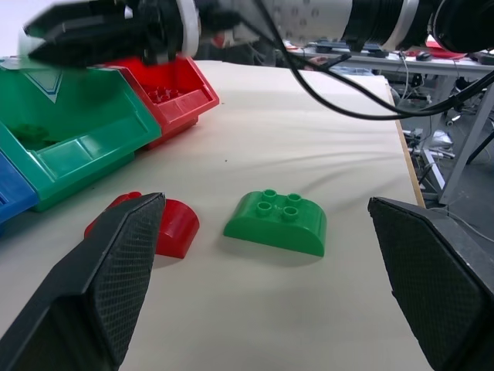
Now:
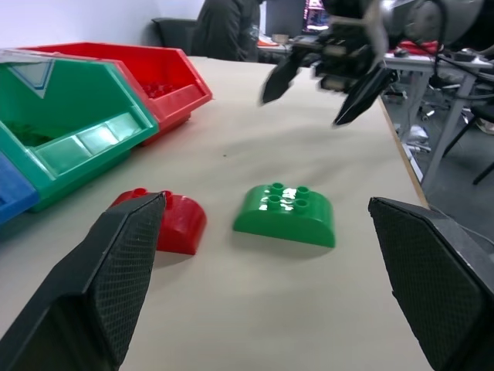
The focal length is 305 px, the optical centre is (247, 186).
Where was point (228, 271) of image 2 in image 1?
[213, 276]
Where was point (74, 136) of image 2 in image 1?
[76, 140]
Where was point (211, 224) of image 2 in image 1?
[203, 229]
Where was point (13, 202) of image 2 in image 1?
[13, 202]
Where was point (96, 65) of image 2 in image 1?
[103, 71]
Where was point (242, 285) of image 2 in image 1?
[224, 290]
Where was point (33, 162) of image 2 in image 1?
[34, 165]
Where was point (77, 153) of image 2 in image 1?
[78, 156]
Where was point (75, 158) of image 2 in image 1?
[76, 162]
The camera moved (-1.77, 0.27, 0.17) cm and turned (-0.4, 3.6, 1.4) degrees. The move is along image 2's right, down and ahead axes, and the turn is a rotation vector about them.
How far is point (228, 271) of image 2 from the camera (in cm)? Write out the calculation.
Same point in image 1: (213, 276)
Lens distortion: small
With the camera's turn undone = (213, 276) rotated by (0.4, -3.6, -1.4) degrees = (196, 276)
Disparity in x = 196 − 228 = -32 px
Pixels from centre = 196 − 247 = -51 px
Depth = (focal length × move right − pixels from centre × move ahead) ÷ disparity = (305 × (-1.77) − (-51) × 0.17) ÷ (-32) = (-539.85 − (-8.67)) ÷ (-32) = -531.18 ÷ (-32) = 16.6 cm
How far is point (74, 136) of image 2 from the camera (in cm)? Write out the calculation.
Same point in image 1: (76, 140)
Lens distortion: small
With the camera's turn undone = (76, 140) rotated by (0.4, -3.6, -1.4) degrees = (48, 141)
Disparity in x = 48 − 74 = -26 px
Pixels from centre = 48 − 247 = -199 px
Depth = (focal length × move right − pixels from centre × move ahead) ÷ disparity = (305 × (-1.77) − (-199) × 0.17) ÷ (-26) = (-539.85 − (-33.83)) ÷ (-26) = -506.02 ÷ (-26) = 19.5 cm
